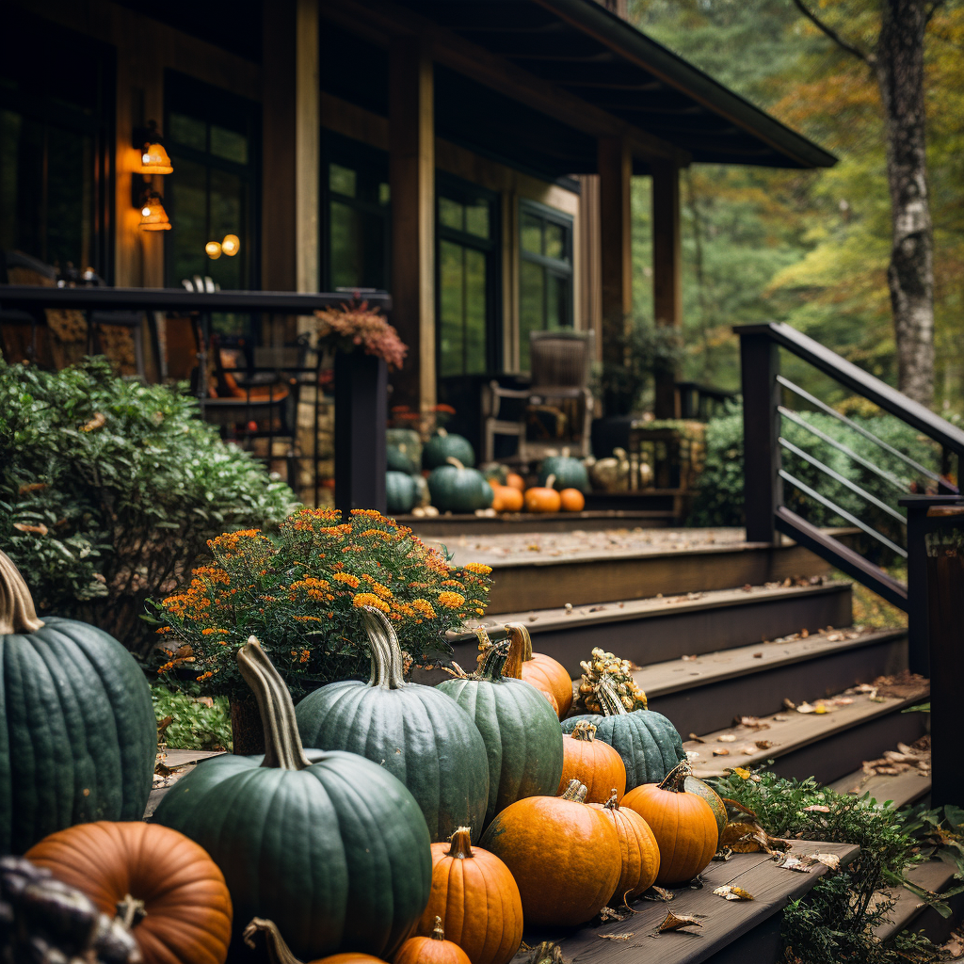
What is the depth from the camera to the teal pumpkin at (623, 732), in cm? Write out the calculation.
Edges: (562, 732), (677, 732)
Actual size across the view ≈ 30.1 cm
Size in pixels = 677 - 562 = 115 px
Focal length ≈ 930 px
Distance = focal length * actual size / size in pixels = 930 * 30.1 / 115 = 243.4 cm
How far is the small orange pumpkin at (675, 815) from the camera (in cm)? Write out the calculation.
Edges: (645, 783), (691, 879)
Actual size across the view ≈ 24.3 cm
Size in pixels = sqrt((691 - 645)^2 + (879 - 783)^2) = 106 px
Distance = focal length * actual size / size in pixels = 930 * 24.3 / 106 = 213.2 cm
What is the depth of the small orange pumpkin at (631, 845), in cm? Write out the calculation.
Edges: (614, 788), (637, 895)
Actual size across the view ≈ 23.6 cm
Size in pixels = sqrt((637 - 614)^2 + (895 - 788)^2) = 109 px
Distance = focal length * actual size / size in pixels = 930 * 23.6 / 109 = 201.4 cm
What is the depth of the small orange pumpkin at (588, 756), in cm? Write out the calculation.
Edges: (587, 721), (588, 802)
Actual size across the view ≈ 19.5 cm
Size in pixels = sqrt((588 - 587)^2 + (802 - 721)^2) = 81 px
Distance = focal length * actual size / size in pixels = 930 * 19.5 / 81 = 223.9 cm
